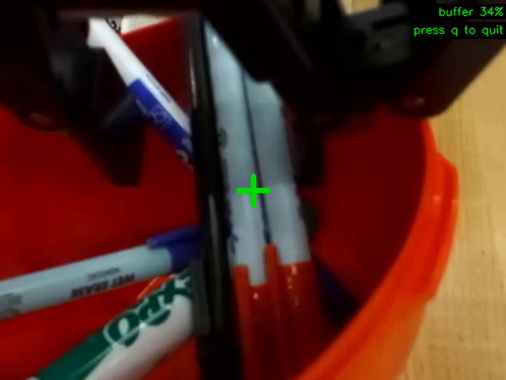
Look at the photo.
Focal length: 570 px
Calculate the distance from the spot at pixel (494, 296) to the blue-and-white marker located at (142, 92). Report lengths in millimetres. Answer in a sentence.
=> The actual distance between the spot at pixel (494, 296) and the blue-and-white marker located at (142, 92) is close to 125 millimetres.
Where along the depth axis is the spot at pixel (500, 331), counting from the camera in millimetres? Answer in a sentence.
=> The spot at pixel (500, 331) lies at roughly 167 millimetres from the camera.
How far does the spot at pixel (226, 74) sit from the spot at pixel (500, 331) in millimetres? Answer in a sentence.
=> The vector from the spot at pixel (500, 331) to the spot at pixel (226, 74) has a length of 111 millimetres.
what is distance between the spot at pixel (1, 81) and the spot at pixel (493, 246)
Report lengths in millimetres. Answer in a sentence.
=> A string stretched from the spot at pixel (1, 81) to the spot at pixel (493, 246) would measure 152 millimetres.
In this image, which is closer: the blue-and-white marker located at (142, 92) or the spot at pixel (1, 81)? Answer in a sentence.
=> Between the blue-and-white marker located at (142, 92) and the spot at pixel (1, 81), the one that comes first in depth is the spot at pixel (1, 81).
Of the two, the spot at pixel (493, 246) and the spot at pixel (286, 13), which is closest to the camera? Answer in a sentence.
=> Of the spot at pixel (493, 246) and the spot at pixel (286, 13), the camera is closer to the spot at pixel (286, 13).
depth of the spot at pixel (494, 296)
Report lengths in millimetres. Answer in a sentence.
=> The distance from the camera to the spot at pixel (494, 296) is 175 millimetres.
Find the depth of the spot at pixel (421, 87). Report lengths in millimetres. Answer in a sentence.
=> The depth at the spot at pixel (421, 87) is 108 millimetres.
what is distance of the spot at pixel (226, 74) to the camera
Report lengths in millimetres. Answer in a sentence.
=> Seen from the camera, the spot at pixel (226, 74) lies at a depth of 151 millimetres.
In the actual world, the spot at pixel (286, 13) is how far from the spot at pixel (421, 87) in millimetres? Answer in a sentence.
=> Between the spot at pixel (286, 13) and the spot at pixel (421, 87), the distance is 35 millimetres.
